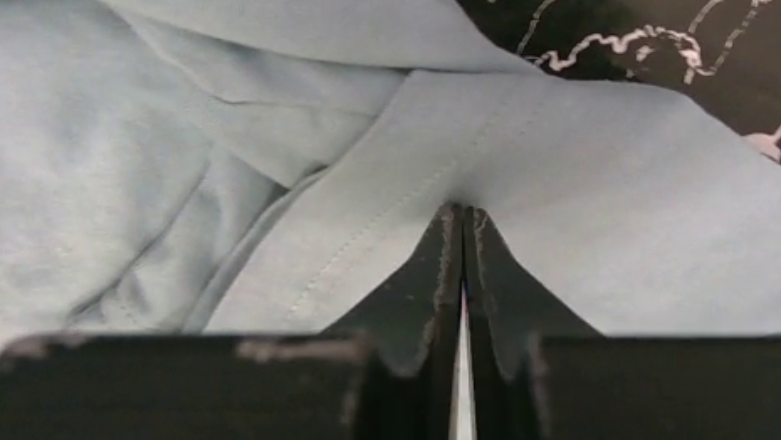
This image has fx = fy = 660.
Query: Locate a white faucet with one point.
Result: This photo doesn't show any white faucet.
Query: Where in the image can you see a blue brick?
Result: I don't see any blue brick in this image.
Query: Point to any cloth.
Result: (632, 212)
